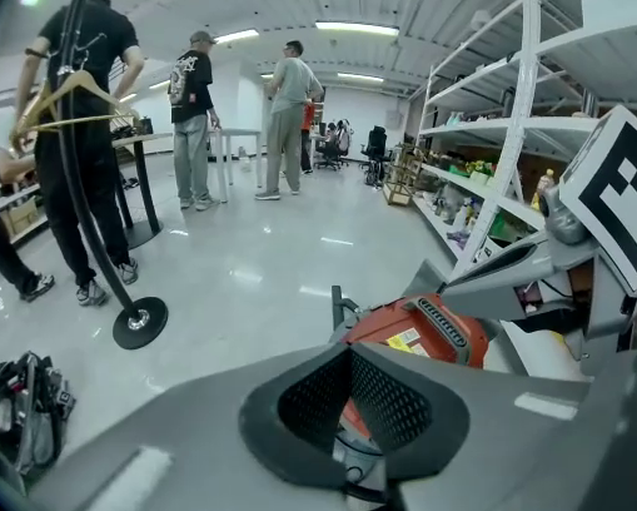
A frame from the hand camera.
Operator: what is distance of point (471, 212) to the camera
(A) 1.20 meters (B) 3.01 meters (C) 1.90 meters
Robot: (A) 1.20 meters
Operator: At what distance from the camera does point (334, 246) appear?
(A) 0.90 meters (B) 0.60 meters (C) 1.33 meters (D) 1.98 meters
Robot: (C) 1.33 meters
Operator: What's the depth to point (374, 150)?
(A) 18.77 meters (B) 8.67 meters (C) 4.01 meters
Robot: (C) 4.01 meters
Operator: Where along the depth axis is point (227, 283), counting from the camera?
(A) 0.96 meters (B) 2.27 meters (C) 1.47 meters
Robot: (A) 0.96 meters
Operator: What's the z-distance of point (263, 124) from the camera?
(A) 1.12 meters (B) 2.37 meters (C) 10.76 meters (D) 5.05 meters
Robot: (D) 5.05 meters
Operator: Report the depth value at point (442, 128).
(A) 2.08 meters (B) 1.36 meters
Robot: (B) 1.36 meters
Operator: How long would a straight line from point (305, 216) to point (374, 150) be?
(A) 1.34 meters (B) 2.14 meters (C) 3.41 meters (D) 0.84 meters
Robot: (C) 3.41 meters
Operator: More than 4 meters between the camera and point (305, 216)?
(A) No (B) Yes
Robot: (A) No
